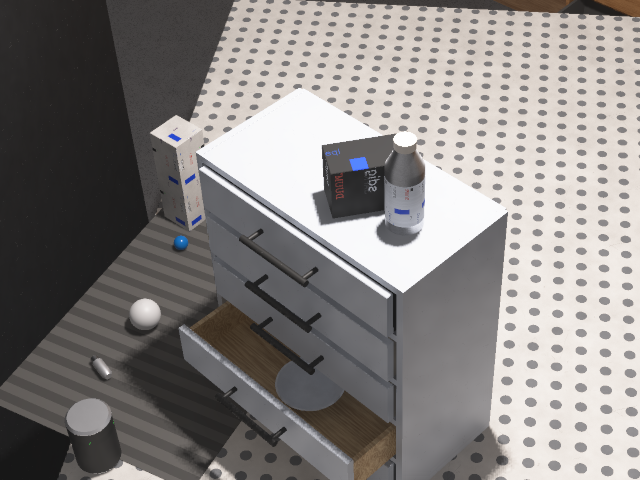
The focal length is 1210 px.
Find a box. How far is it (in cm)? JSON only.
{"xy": [179, 171], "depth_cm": 226.5}
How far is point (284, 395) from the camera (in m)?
1.92
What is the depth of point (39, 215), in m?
2.72
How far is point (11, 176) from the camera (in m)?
2.55
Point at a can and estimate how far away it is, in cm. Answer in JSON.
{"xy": [93, 435], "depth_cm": 189.8}
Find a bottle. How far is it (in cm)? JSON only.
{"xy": [404, 186], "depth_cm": 158.4}
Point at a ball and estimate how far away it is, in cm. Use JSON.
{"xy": [144, 314], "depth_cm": 215.3}
